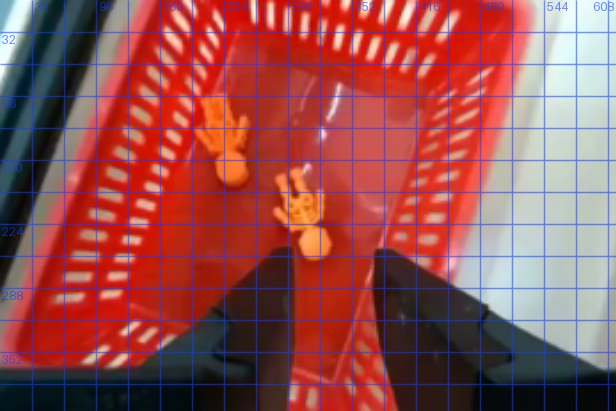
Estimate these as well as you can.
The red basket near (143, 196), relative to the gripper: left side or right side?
left
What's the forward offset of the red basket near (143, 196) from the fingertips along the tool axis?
about 2.6 inches
